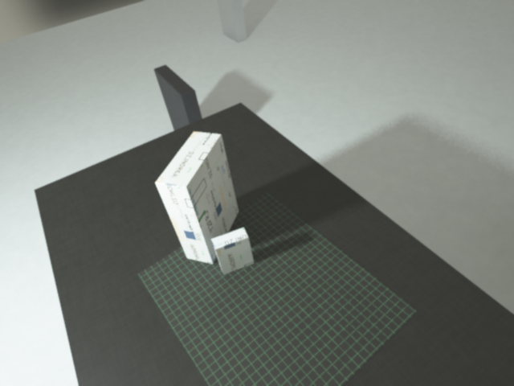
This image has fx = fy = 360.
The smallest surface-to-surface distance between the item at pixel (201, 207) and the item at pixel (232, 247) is 0.014 metres.
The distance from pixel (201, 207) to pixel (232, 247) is 0.091 metres.
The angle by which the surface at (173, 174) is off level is 0°.
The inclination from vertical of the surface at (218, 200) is 0°.
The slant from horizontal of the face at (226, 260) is 90°.
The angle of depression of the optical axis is 44°.
